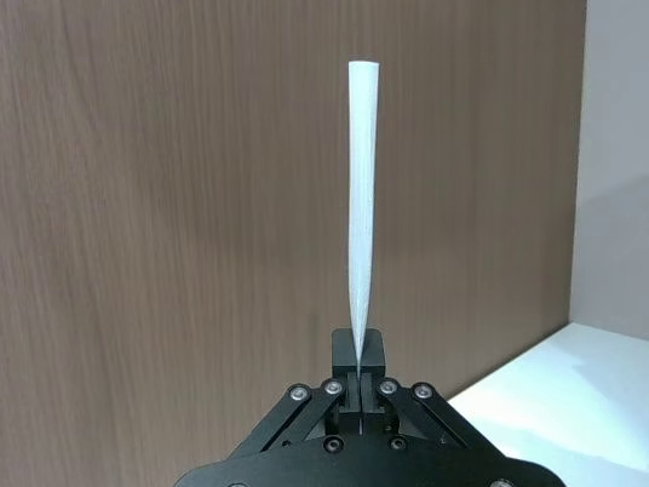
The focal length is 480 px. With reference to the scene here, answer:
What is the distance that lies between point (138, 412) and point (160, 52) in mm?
215

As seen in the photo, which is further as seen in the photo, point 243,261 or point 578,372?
point 578,372

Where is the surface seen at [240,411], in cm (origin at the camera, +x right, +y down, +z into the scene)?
(-6.1, 12.2, 34.8)

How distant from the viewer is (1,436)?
0.25 metres

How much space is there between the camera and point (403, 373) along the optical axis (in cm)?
46.7

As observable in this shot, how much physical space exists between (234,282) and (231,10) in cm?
17.3

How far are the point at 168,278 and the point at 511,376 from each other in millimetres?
465

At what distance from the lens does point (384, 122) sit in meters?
0.39

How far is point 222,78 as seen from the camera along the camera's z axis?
0.970 ft

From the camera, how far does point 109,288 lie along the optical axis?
0.27 metres

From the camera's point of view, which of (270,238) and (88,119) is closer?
(88,119)

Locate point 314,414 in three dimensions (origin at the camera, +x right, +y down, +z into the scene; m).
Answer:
(-0.003, 0.047, 0.131)

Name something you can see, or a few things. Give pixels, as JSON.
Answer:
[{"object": "straw", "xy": [362, 224]}]

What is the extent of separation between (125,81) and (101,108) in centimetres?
2.0

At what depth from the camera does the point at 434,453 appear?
0.10 metres

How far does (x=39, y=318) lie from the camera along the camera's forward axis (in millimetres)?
253

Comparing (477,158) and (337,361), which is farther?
(477,158)

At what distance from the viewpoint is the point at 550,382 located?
572 millimetres
